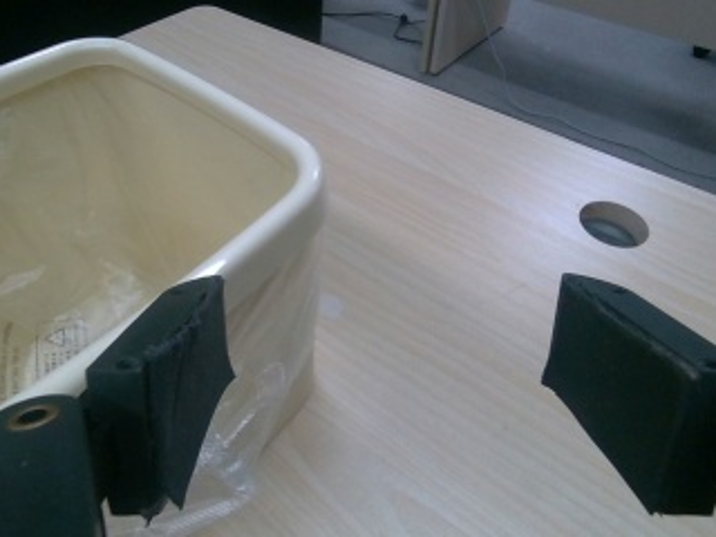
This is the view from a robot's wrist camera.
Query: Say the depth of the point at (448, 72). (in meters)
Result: approximately 1.773 meters
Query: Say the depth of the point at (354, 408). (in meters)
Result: approximately 0.267 meters
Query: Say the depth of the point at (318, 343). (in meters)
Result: approximately 0.293 meters
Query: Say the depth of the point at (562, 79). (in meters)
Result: approximately 1.764 meters
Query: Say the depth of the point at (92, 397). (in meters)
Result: approximately 0.063 meters
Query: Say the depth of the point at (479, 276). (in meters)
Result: approximately 0.332 meters
